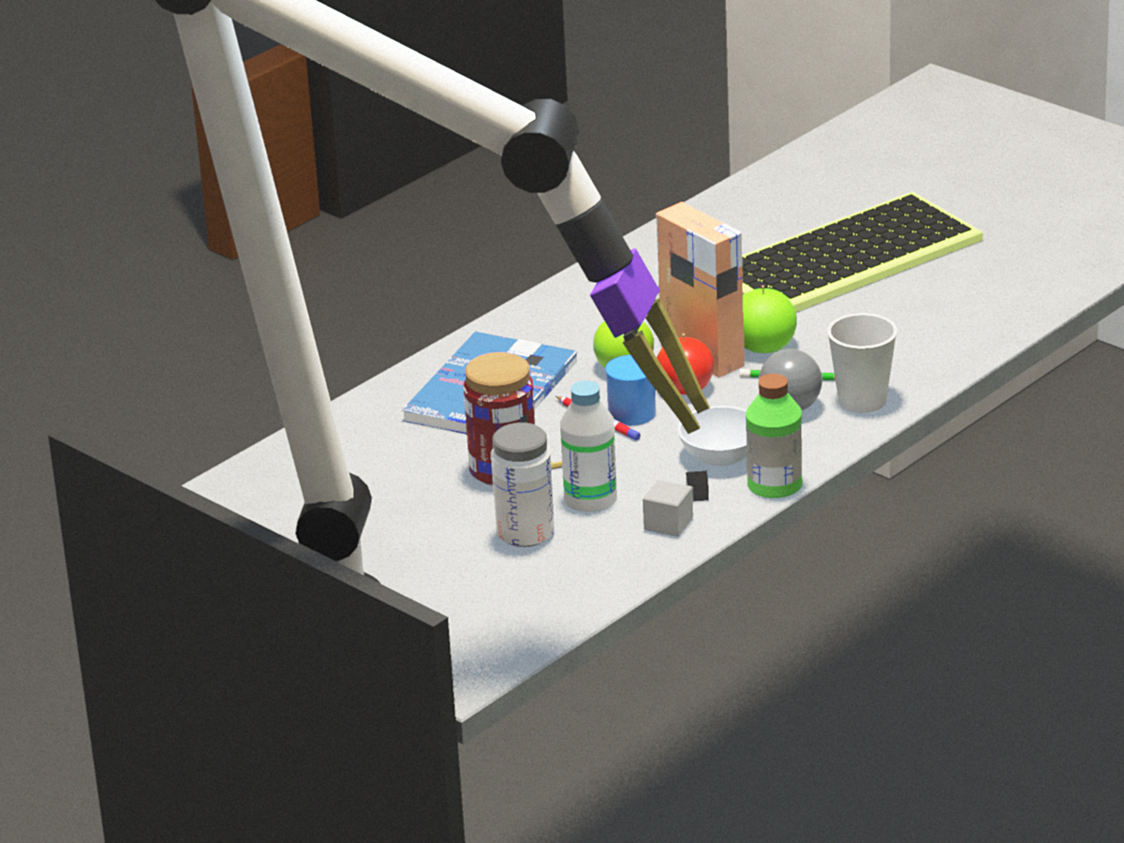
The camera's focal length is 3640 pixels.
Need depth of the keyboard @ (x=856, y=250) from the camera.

4.19 metres

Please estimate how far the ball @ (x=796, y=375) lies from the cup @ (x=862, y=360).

0.07 metres

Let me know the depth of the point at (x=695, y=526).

3.74 metres

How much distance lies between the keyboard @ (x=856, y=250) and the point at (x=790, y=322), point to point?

0.23 metres

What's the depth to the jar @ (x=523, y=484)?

3.67 metres

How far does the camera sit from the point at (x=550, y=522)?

3.71 metres

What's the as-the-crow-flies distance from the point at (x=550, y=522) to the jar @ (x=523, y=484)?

0.06 metres

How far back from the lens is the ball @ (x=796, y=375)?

3.88 metres

